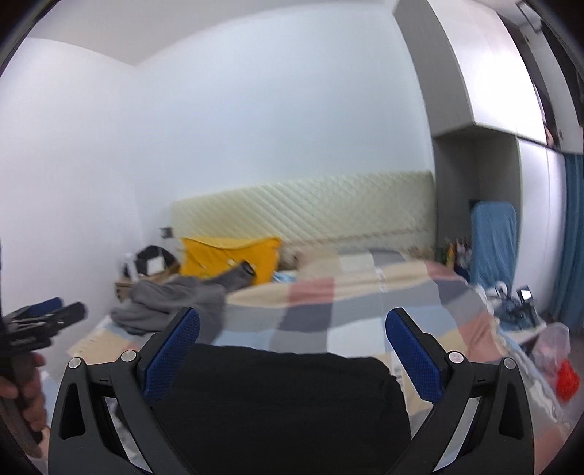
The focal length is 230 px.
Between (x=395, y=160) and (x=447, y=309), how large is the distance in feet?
3.071

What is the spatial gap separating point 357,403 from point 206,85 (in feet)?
6.037

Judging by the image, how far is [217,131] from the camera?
4.338 feet

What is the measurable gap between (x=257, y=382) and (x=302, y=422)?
0.112 m

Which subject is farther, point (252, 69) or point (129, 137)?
point (129, 137)

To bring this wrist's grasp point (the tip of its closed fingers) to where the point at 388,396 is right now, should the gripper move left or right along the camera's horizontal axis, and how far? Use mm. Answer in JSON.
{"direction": "right", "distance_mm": 164}

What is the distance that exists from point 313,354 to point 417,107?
1.493 metres

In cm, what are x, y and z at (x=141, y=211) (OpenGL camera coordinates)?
(-124.9, 26.5, -156.9)

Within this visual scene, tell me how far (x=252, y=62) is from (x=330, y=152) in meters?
0.870

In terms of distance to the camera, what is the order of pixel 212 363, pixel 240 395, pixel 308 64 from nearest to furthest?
1. pixel 240 395
2. pixel 212 363
3. pixel 308 64

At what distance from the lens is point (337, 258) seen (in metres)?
1.105

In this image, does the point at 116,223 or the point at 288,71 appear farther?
the point at 116,223

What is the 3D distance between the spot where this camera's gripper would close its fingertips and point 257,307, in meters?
0.788

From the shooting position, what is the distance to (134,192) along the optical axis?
153.6cm

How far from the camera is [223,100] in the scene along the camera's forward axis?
126.2cm

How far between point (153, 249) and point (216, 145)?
95.3 cm

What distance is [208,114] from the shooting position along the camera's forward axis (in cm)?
130.0

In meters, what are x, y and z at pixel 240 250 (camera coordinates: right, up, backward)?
(-0.277, -0.040, -1.243)

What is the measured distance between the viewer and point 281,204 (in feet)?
4.222

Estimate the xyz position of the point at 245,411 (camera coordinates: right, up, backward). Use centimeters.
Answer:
(-7.0, -26.5, -27.4)

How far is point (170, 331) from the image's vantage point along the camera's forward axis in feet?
0.296

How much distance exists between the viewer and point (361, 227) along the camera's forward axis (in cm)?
123.1

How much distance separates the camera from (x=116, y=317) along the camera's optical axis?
0.721 metres

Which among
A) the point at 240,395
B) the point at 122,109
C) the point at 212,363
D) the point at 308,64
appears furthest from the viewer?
the point at 122,109

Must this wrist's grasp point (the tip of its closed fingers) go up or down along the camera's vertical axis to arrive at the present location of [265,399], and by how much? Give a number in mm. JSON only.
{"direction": "down", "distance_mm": 215}

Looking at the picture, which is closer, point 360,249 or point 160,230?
point 360,249

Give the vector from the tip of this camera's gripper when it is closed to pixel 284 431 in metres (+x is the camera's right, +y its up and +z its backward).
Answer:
(-0.009, -0.240, -0.115)
